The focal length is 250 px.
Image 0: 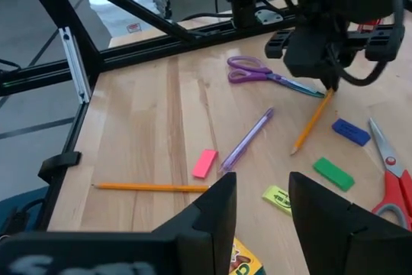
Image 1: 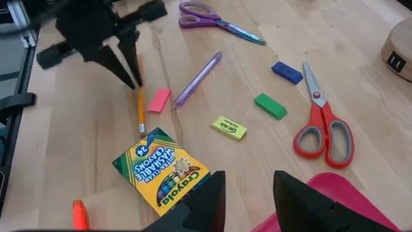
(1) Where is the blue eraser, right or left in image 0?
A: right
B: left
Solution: A
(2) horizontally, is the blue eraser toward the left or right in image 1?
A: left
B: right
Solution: B
